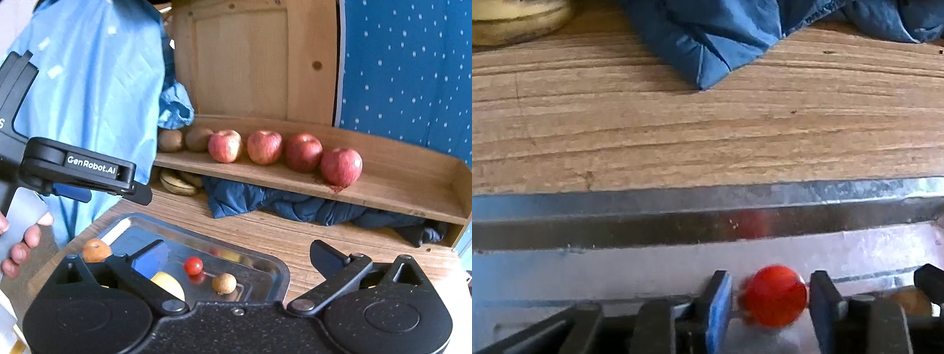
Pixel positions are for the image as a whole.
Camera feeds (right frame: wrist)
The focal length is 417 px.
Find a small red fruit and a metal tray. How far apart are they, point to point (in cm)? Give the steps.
Small red fruit: at (773, 294), depth ≈ 15.8 cm
Metal tray: at (676, 209), depth ≈ 16.4 cm
Gap in the image plane ≈ 5.1 cm
Depth gap = 16.4 - 15.8 = 0.6 cm
Straight-line distance = sqrt(gap in the image plane^2 + depth gap^2) = sqrt(5.1^2 + 0.6^2) = 5.1 cm
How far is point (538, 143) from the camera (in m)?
0.175
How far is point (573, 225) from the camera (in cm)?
15.5
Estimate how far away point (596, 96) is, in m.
0.190
